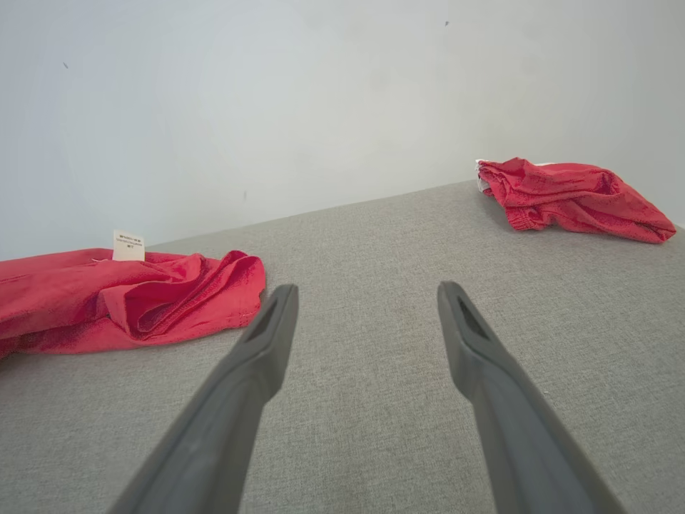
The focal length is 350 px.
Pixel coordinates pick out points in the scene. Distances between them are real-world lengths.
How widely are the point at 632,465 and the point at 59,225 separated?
0.83 metres

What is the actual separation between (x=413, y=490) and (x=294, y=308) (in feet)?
0.39

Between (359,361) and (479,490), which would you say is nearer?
(479,490)

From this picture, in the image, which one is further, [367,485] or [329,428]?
[329,428]

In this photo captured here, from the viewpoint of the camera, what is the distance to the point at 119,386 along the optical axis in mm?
253

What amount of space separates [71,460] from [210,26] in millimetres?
564

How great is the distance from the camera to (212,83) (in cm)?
57.4

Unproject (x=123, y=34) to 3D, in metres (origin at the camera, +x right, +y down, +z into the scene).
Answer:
(-0.313, -0.319, 0.544)

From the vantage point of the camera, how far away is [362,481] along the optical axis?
16.5 centimetres

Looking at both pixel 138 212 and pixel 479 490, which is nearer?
pixel 479 490

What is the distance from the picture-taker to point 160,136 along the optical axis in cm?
60.5

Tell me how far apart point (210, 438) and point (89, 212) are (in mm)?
728

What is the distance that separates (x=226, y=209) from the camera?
25.96 inches

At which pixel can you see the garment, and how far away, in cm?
(80,300), 28.4 cm

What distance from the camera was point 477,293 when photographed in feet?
0.86

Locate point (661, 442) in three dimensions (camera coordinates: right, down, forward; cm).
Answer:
(15.7, 9.1, 14.5)

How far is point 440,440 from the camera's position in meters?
0.17

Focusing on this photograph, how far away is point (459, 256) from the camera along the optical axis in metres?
0.31
